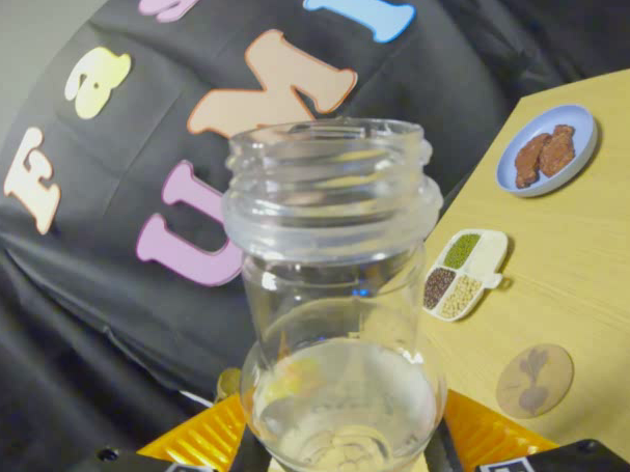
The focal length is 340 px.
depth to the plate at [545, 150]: 16.5 inches
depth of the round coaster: 9.0 inches
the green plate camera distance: green plate not visible
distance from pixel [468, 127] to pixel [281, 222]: 30.2 inches
